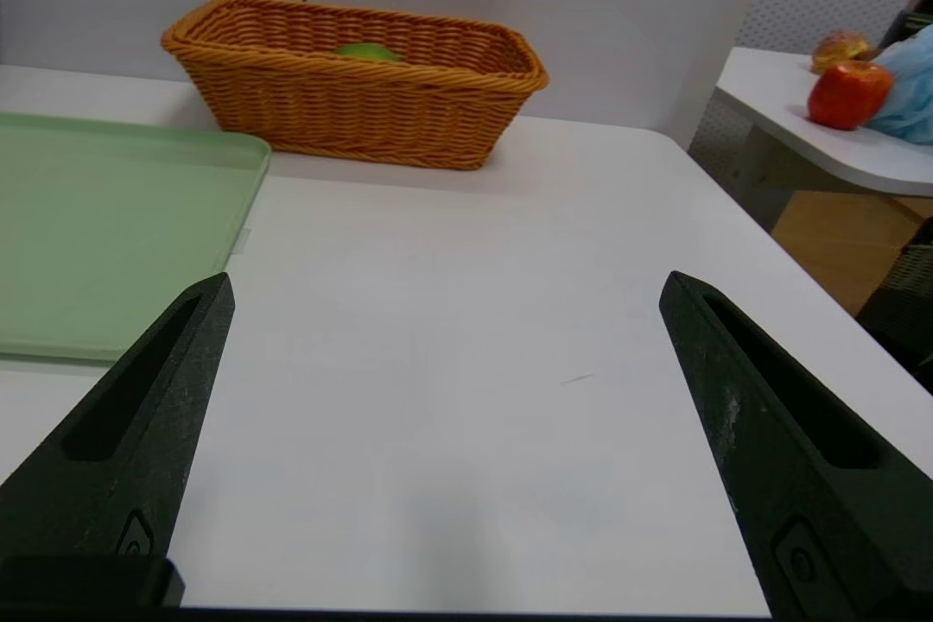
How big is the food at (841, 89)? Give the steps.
Actual span ≈ 7.6 cm
Endpoints: (819, 79), (880, 109)
Apparent span = sqrt((880 - 819)^2 + (109 - 79)^2) = 68 px
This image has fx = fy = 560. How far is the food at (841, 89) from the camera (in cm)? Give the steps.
Depth = focal length * actual span / apparent span = 560 * 7.6 / 68 = 62.6 cm
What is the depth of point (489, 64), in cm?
53.8
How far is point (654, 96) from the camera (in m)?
0.601
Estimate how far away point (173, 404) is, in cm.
8.7
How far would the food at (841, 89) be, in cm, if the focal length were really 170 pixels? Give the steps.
Depth = focal length * actual span / apparent span = 170 * 7.6 / 68 = 19.0 cm
